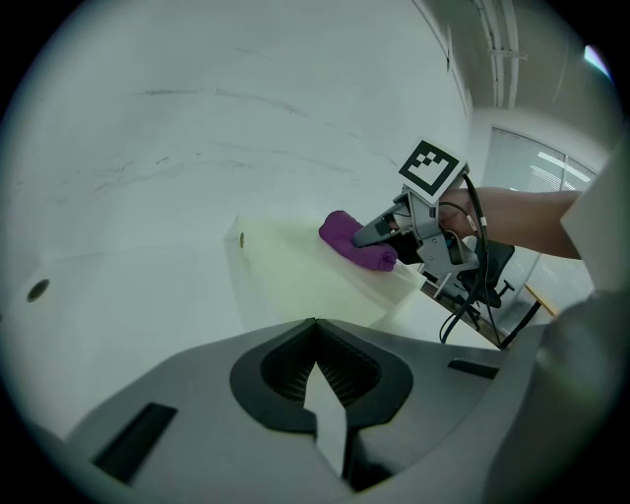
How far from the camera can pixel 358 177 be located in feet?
1.504

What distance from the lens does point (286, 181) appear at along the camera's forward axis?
0.341m

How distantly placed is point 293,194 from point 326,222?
0.152 meters

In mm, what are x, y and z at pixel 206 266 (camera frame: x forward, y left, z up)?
(234, 198, -28)

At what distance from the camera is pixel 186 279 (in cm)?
19.5

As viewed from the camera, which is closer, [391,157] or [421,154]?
[421,154]

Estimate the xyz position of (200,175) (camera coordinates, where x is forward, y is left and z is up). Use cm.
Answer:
(23.2, 22.7, 14.8)

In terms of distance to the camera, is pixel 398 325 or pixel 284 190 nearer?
pixel 398 325

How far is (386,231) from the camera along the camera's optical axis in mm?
193

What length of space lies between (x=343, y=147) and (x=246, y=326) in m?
0.473

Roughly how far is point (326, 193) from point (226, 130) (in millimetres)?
295

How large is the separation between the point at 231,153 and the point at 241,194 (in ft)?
0.295

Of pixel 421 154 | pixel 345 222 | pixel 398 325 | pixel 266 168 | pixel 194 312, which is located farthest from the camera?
pixel 266 168

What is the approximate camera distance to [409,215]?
0.548 feet

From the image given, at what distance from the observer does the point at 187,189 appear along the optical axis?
22.9 centimetres

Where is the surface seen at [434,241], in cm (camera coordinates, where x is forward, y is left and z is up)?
(15.3, -14.4, 1.1)

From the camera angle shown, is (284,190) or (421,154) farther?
(284,190)

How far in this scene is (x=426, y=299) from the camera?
27.7 centimetres

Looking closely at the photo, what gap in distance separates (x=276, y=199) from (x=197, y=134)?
220 millimetres

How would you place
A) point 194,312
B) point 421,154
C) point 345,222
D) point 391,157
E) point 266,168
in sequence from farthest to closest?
point 391,157 → point 266,168 → point 345,222 → point 194,312 → point 421,154

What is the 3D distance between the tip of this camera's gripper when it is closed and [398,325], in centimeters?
16.9

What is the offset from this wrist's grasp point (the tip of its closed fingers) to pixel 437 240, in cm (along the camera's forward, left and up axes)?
(4.0, -13.8, 6.6)

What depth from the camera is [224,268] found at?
0.245 meters

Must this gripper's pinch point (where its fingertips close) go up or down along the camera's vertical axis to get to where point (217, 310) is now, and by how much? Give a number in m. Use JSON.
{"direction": "down", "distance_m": 0.026}

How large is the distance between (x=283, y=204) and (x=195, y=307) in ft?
0.958

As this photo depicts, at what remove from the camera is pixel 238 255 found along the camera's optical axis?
28.7 centimetres

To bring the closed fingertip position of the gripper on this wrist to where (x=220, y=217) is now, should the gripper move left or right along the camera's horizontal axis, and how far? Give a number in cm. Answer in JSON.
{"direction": "left", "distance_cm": 22.0}
